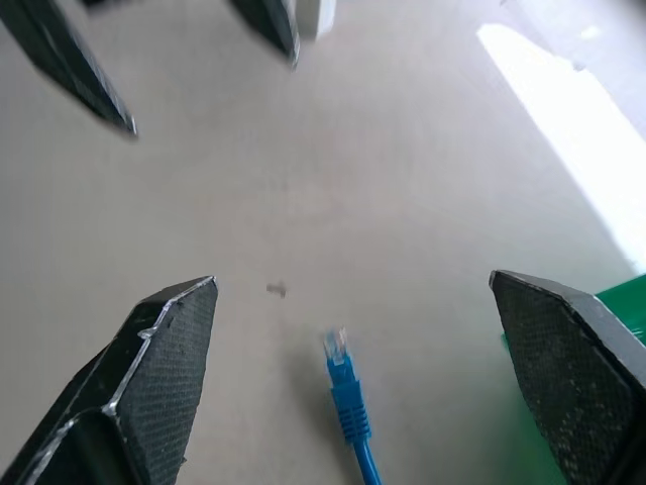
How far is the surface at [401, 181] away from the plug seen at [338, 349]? about 9.4 centimeters
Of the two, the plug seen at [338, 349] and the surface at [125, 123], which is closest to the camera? the surface at [125, 123]
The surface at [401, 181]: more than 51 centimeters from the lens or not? no
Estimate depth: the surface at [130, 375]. about 6.0 centimeters
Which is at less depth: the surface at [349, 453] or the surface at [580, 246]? the surface at [349, 453]
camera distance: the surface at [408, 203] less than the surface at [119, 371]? no
